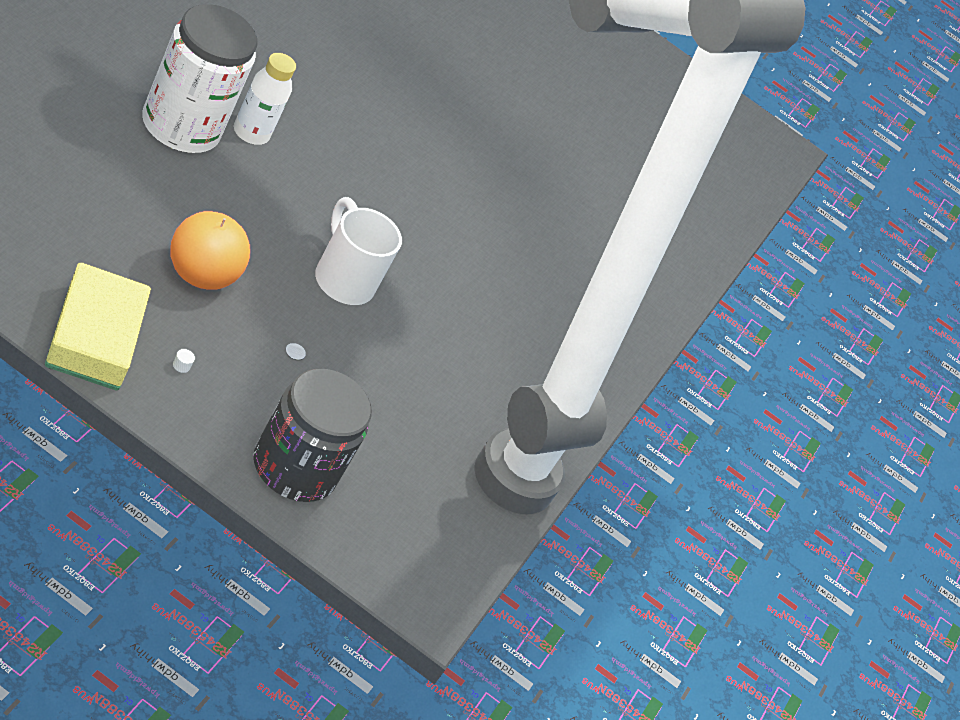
### What does the mug measure lengthwise? No need to be exact. Answer in a sentence.
I'd guess 0.1 metres.

### width check, the bottle vs 0.08 metres: is it wider
Return a boolean.
False

### What's the camera's distance to the sponge? No need to be exact. Answer in a sentence.
The sponge sits about 1.9 metres away.

